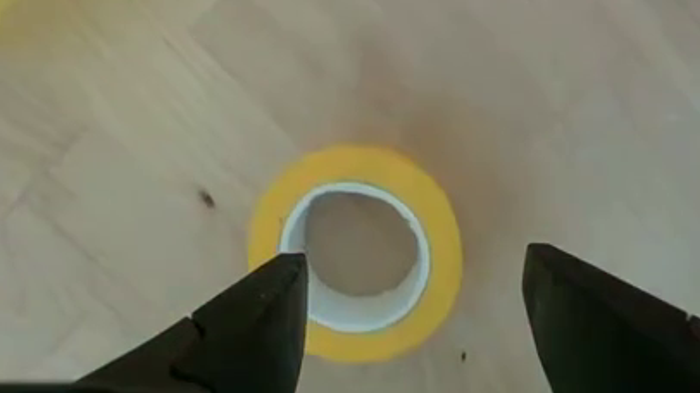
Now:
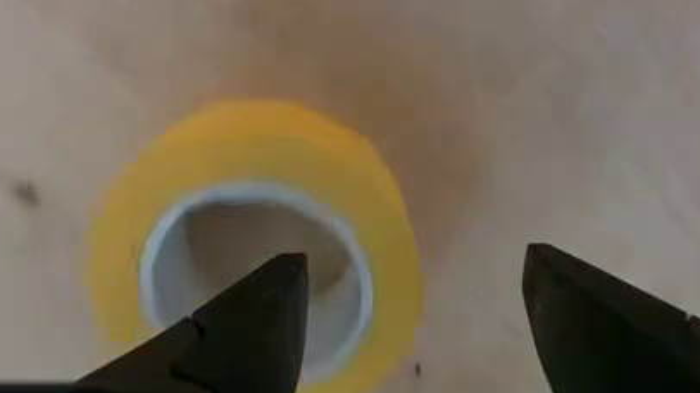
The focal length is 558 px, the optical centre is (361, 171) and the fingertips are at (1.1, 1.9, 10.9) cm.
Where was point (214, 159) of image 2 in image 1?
[333, 168]
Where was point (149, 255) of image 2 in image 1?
[287, 228]
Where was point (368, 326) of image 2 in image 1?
[421, 297]
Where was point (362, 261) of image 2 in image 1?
[424, 245]
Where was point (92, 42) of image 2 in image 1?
[266, 106]
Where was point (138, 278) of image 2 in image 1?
[282, 243]
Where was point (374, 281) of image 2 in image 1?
[430, 259]
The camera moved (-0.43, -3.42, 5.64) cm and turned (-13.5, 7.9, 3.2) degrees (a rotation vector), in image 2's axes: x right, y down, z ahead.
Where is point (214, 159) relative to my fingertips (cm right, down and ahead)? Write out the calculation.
Same point in image 1: (333, 168)
Lens distortion: small
Corrected for the turn = (333, 168) rotated by (13.5, -7.9, -3.2) degrees = (249, 36)
Disparity in y = 36 - 159 = -123 px
Pixels from centre = 36 - 171 = -135 px
Depth = (focal length * move down - pixels from centre * move ahead) / disparity = (558 * (-3.42) - (-135) * 5.64) / (-123) = (-1908.36 - (-761.4)) / (-123) = -1146.96 / (-123) = 9.3 cm
Right of the camera = (x - centre x) * depth / focal length = (214 - 361) * 9.3 / 558 = -2.5 cm
Down from the camera = (y - centre y) * depth / focal length = (159 - 171) * 9.3 / 558 = -0.2 cm
Offset = (right, down, depth) - fingertips = (-2.5, -0.2, 9.3) - (1.1, 1.9, 10.9) = (-3.6, -2.1, -1.6) cm
Would closing now pinch that exact spot? no
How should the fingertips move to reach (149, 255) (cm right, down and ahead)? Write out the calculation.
Same point in image 1: (287, 228)
Lens distortion: small
Corrected for the turn = (287, 228) rotated by (13.5, -7.9, -3.2) degrees = (206, 102)
Disparity in y = 102 - 255 = -153 px
Pixels from centre = 102 - 171 = -69 px
Depth = (focal length * move down - pixels from centre * move ahead) / disparity = (558 * (-3.42) - (-69) * 5.64) / (-153) = (-1908.36 - (-389.16)) / (-153) = -1519.2 / (-153) = 9.9 cm
Right of the camera = (x - centre x) * depth / focal length = (149 - 361) * 9.9 / 558 = -3.8 cm
Down from the camera = (y - centre y) * depth / focal length = (255 - 171) * 9.9 / 558 = 1.5 cm
Offset = (right, down, depth) - fingertips = (-3.8, 1.5, 9.9) - (1.1, 1.9, 10.9) = (-4.9, -0.4, -1.0) cm
Would closing now pinch that exact spot? maybe
